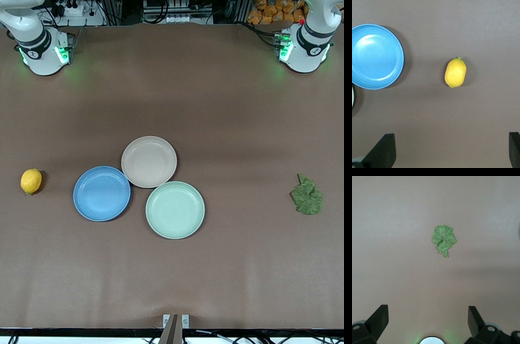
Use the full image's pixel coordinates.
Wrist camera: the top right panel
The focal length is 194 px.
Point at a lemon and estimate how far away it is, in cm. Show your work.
Pixel: (455, 72)
Opposite edges: (451, 87), (459, 57)
Size in the image = sqrt((459 - 451)^2 + (87 - 57)^2) = 31 px
Physical size: about 9.2 cm
Distance from the camera = focal length * physical size / size in the image = 194 * 9.2 / 31 = 57.6 cm
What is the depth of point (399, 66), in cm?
58.8
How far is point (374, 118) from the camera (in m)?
0.633
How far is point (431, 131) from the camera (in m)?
0.637
